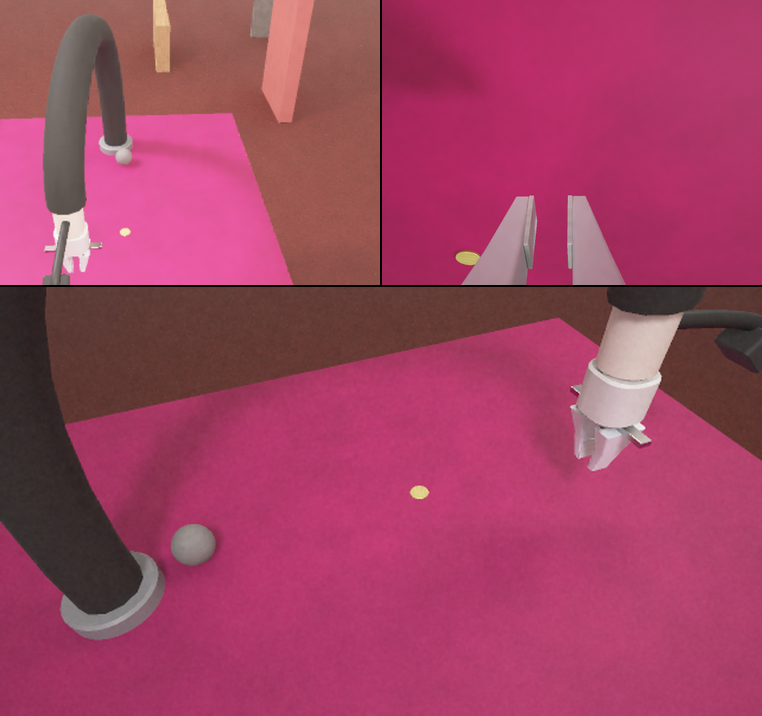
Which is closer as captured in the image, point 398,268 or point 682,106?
point 682,106

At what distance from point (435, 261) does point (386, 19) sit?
214mm

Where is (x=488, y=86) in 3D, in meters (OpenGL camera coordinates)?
(-0.045, 0.030, -0.176)

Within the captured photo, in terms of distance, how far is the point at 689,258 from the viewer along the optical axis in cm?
28.9

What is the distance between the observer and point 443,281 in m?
0.313

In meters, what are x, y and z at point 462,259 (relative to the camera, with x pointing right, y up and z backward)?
(-0.095, -0.102, -0.284)

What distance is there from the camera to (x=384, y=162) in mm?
212

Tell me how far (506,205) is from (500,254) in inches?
5.36

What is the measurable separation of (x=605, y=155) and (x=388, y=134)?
0.438ft

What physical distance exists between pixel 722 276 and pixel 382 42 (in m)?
0.330

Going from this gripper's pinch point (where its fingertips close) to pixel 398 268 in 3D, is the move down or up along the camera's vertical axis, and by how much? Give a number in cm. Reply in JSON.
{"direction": "down", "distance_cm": 8.6}

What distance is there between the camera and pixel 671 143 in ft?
0.667

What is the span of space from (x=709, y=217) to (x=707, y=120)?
0.317ft

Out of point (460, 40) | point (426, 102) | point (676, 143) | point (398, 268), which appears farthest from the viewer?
point (398, 268)

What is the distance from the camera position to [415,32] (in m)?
0.157

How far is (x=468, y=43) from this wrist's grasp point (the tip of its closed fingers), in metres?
0.090

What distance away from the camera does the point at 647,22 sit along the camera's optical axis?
15.5cm

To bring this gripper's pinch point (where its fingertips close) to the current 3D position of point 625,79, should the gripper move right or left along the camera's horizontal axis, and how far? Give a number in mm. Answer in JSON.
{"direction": "right", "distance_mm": 37}

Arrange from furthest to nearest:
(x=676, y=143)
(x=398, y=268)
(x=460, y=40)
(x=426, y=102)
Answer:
(x=398, y=268)
(x=676, y=143)
(x=426, y=102)
(x=460, y=40)

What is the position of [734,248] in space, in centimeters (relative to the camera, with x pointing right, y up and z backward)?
(13.9, -9.1, -28.0)

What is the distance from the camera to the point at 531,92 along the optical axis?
179mm

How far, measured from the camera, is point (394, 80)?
0.569 ft

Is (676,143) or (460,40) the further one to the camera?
(676,143)

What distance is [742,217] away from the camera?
25.2 cm

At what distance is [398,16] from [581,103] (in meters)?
0.099

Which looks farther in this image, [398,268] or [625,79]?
[398,268]

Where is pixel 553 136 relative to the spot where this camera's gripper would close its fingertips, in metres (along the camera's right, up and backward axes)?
(-0.003, 0.031, -0.061)
